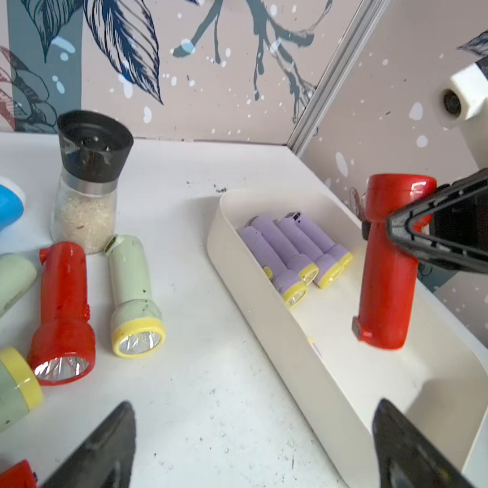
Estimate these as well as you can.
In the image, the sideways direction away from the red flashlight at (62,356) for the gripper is right.
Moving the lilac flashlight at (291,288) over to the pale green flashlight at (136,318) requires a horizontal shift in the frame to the left.
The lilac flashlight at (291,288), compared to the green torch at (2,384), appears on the right side in the image.
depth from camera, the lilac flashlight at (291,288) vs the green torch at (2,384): farther
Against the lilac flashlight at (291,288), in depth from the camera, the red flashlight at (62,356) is closer.
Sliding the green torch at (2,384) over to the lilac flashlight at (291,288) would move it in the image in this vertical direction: up.
